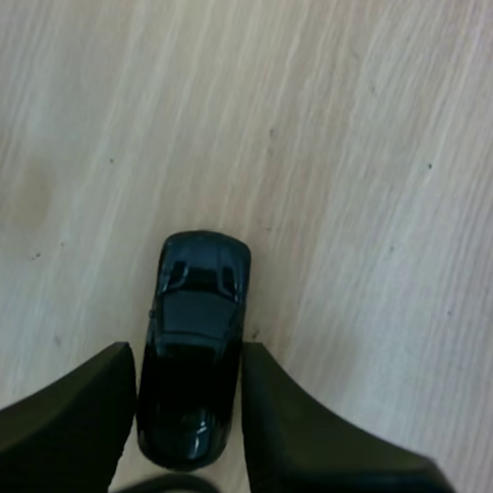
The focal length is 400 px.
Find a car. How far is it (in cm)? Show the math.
Location: (192, 353)
Opposite edges: (175, 469), (209, 231)
Size in the image = sqrt((209 - 175)^2 + (469 - 231)^2) = 240 px
True size ≈ 6.5 cm
Depth = focal length * true size / size in the image = 400 * 6.5 / 240 = 10.8 cm
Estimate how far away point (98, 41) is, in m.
0.130
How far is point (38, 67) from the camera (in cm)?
13.1
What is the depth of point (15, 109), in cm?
13.1
